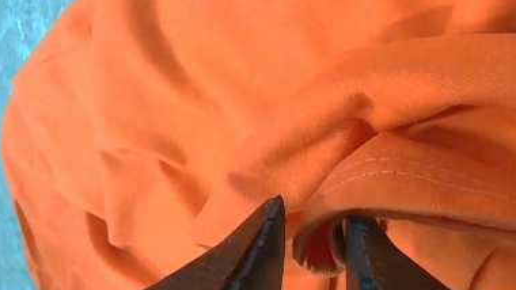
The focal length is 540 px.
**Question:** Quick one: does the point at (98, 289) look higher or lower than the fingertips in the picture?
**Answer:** The point at (98, 289) is lower in the picture.

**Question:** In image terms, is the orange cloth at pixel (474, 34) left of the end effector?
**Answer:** nope

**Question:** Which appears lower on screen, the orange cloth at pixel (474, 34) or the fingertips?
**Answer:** In the photo, the fingertips appear lower than the orange cloth at pixel (474, 34).

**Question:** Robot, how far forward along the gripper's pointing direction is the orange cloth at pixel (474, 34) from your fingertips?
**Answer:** Still 2.7 centimetres.

